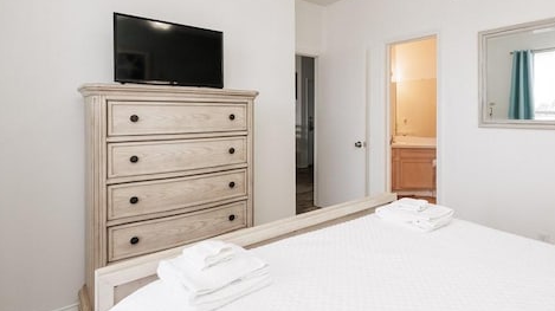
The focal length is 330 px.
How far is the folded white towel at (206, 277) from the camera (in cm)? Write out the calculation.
Endpoints: (158, 277), (266, 269)
Physical span ~ 34.2 cm
Apparent span = sqrt((266 - 158)**2 + (277 - 269)**2) = 108 px
Distance from the camera = focal length * physical span / apparent span = 330 * 34.2 / 108 = 104.5 cm
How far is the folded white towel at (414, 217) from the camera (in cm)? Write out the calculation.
Endpoints: (375, 214), (453, 217)
Physical span ~ 39.1 cm
Apparent span = sqrt((453 - 375)**2 + (217 - 214)**2) = 78 px
Distance from the camera = focal length * physical span / apparent span = 330 * 39.1 / 78 = 165.4 cm
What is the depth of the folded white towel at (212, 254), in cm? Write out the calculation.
Endpoints: (184, 262), (236, 244)
Physical span ~ 18.2 cm
Apparent span = sqrt((236 - 184)**2 + (262 - 244)**2) = 55 px
Distance from the camera = focal length * physical span / apparent span = 330 * 18.2 / 55 = 109.2 cm
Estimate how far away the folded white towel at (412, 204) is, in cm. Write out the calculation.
Endpoints: (392, 202), (428, 206)
Physical span ~ 18.8 cm
Apparent span = sqrt((428 - 392)**2 + (206 - 202)**2) = 36 px
Distance from the camera = focal length * physical span / apparent span = 330 * 18.8 / 36 = 172.3 cm
